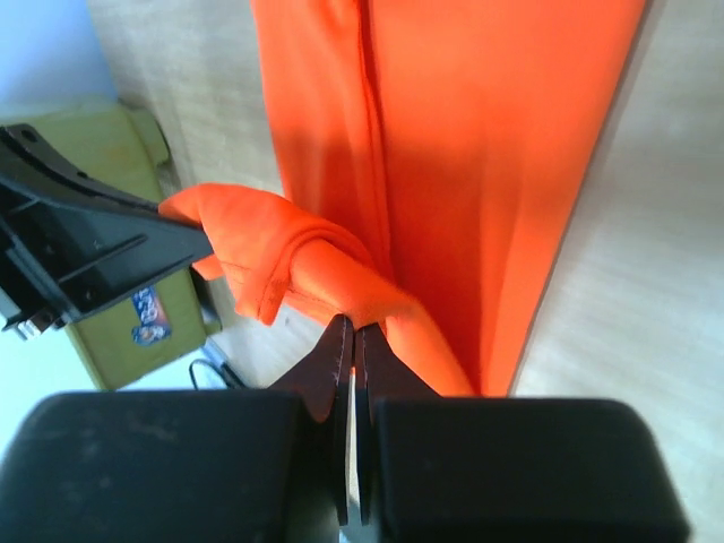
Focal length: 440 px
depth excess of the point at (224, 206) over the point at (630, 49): 8.0 centimeters
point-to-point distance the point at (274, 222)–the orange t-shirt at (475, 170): 8.6 centimeters
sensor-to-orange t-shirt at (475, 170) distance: 18.3 centimeters
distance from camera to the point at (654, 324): 15.2 centimeters
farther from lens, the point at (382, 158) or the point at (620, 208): the point at (382, 158)
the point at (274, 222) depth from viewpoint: 18.5 centimeters
